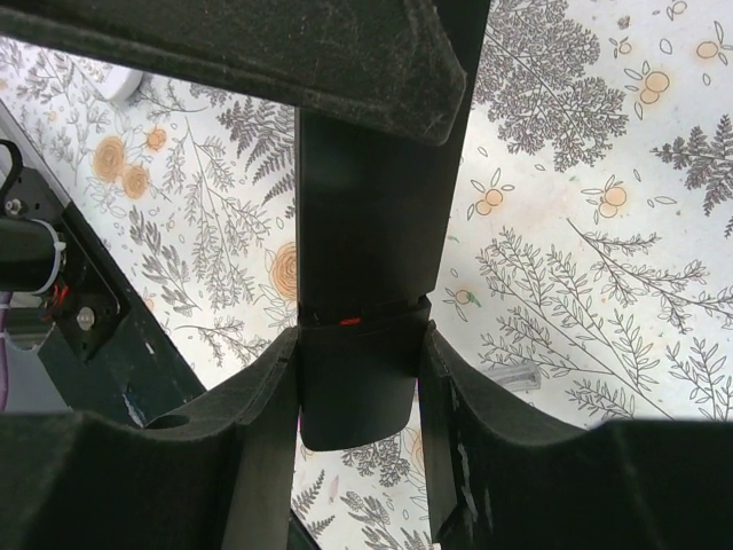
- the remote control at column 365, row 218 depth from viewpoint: 10.6 centimetres.
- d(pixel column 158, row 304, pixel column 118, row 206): 9.6 centimetres.
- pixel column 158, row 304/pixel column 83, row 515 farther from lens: Pixel column 158, row 304.
